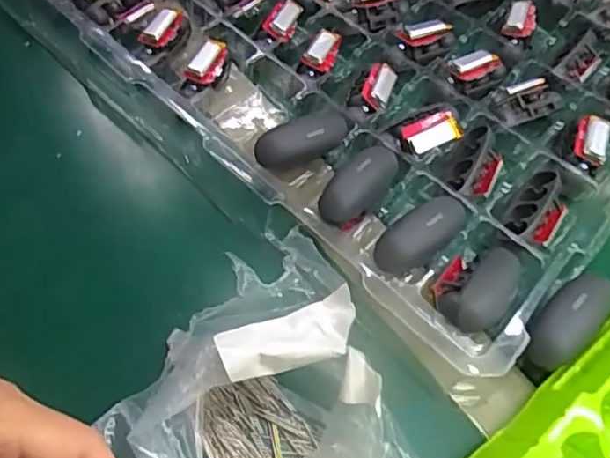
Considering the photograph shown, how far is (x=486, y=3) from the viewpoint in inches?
17.73

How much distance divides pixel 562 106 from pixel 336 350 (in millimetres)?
259

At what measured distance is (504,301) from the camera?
31.9 cm

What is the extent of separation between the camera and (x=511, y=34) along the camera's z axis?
1.452 ft

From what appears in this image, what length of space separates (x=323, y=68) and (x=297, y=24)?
4.7 cm

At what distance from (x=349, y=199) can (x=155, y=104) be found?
5.68 inches

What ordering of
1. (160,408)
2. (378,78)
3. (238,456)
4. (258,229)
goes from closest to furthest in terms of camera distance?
(160,408), (238,456), (258,229), (378,78)

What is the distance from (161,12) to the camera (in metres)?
0.393

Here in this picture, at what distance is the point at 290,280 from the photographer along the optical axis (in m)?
0.293

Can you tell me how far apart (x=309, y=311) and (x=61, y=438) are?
0.392 ft

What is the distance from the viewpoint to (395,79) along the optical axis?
407 mm

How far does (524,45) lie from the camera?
449 millimetres

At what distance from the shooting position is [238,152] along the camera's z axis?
0.350m

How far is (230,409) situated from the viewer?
0.305 metres

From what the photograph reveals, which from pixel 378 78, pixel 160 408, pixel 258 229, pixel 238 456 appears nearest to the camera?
pixel 160 408

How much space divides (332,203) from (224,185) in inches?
2.77

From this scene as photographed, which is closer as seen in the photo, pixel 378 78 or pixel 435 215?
pixel 435 215

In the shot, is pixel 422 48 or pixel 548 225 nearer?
pixel 548 225

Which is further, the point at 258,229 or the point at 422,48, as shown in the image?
the point at 422,48

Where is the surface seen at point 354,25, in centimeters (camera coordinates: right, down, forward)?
(3.6, -15.2, 42.6)

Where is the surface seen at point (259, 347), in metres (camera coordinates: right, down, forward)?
(-0.021, 0.051, 0.267)

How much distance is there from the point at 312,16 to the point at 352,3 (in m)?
0.040

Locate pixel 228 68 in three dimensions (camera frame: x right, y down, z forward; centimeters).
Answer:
(-5.5, -11.6, 40.8)
